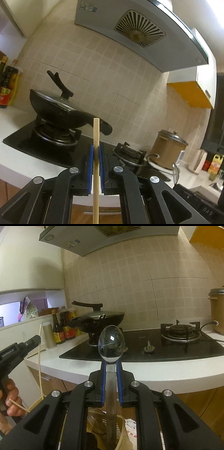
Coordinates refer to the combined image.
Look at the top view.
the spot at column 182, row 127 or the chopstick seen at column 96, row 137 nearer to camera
The chopstick seen at column 96, row 137.

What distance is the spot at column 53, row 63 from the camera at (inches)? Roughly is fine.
27 inches.

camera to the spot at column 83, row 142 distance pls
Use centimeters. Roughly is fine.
58 centimeters.

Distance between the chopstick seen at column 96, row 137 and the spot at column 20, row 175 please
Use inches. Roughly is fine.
8 inches.

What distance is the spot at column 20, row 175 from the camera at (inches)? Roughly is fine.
6 inches.

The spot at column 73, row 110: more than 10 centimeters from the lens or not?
Yes.

